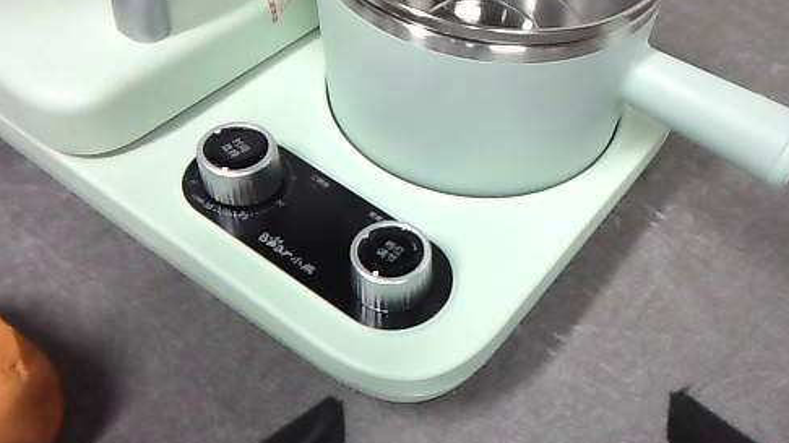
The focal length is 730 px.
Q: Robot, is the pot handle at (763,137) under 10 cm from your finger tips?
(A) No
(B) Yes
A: A
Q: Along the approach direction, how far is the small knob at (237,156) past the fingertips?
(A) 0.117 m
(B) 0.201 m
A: B
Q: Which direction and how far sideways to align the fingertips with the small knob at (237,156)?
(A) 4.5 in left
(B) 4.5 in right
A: A
